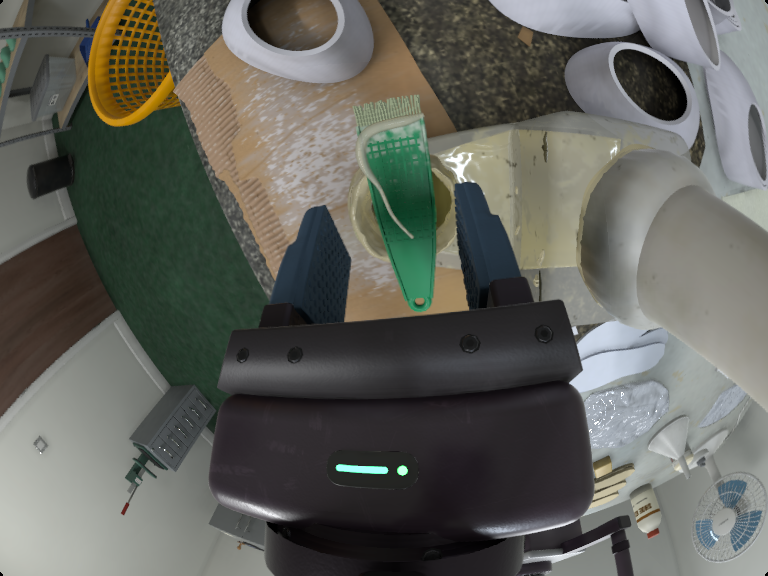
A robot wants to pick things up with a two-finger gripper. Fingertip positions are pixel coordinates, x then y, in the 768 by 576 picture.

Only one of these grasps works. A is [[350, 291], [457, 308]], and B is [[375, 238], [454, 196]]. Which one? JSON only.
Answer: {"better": "B", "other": "slips"}

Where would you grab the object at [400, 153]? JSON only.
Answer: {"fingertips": [[369, 217], [452, 208]]}

